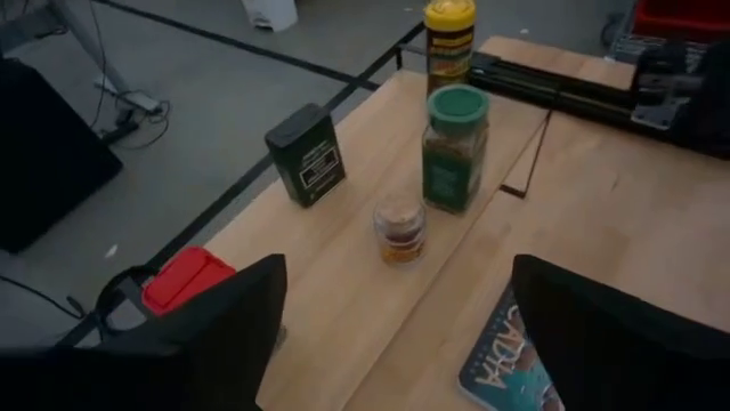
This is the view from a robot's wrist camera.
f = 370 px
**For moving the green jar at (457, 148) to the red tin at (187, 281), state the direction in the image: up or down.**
Down

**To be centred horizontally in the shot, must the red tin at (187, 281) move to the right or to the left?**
Right

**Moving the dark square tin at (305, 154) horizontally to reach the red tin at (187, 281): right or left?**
Left

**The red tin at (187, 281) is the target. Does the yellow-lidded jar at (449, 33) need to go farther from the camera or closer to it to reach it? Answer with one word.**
Closer

